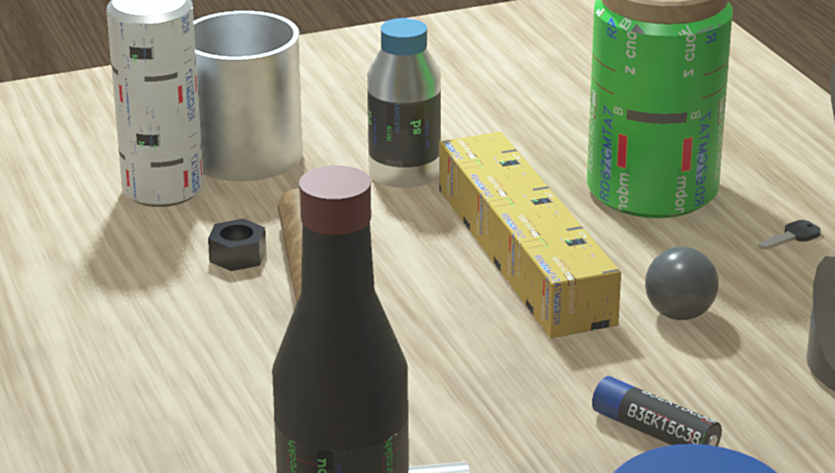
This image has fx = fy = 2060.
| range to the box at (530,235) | 1.22 meters. |
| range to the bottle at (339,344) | 0.88 meters. |
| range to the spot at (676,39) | 1.24 meters. |
